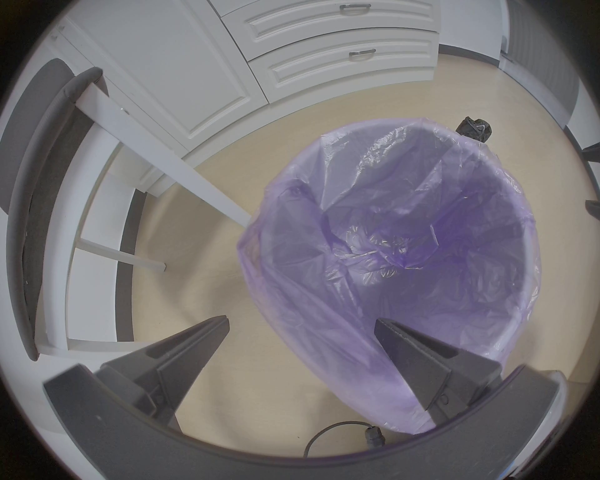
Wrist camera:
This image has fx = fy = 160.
Query: How far away from the viewer does pixel (263,139) sit in inches?
Result: Approximately 22.2 inches.
Query: Which has the larger depth value, pixel (280,141) or pixel (262,235)?
Result: Pixel (280,141) lies farther out.
Query: What's the depth to pixel (253,138) in inches?
Result: That's 23.2 inches.
Query: please estimate depth for pixel (244,142)
Report lengths in inches.
Result: That's 23.7 inches.
Query: Looking at this photo, is pixel (212,193) farther from the camera than pixel (153,189)?
Result: nope
Query: Estimate the real-world distance between pixel (253,138) and pixel (263,139). Report lengths in inches.
Result: About 2.5 inches apart.
